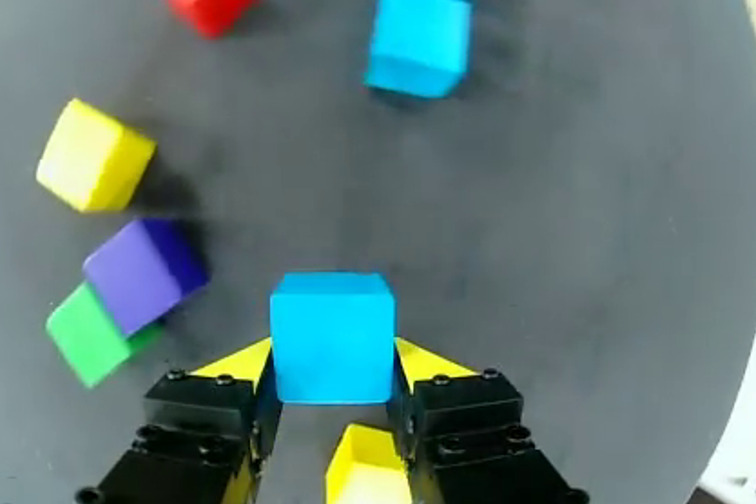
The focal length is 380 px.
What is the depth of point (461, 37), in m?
0.12
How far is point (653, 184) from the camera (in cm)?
15.2
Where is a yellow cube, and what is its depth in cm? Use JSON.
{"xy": [95, 158], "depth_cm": 11.1}
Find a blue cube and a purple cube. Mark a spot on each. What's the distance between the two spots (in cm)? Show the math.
Blue cube: at (332, 318), depth ~ 8.7 cm
Purple cube: at (144, 271), depth ~ 11.0 cm
Gap across the image ~ 6.2 cm
Depth gap = 11.0 - 8.7 = 2.3 cm
Straight-line distance = sqrt(gap across the image**2 + depth gap**2) = sqrt(6.2**2 + 2.3**2) = 6.6 cm
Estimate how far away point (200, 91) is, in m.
0.14
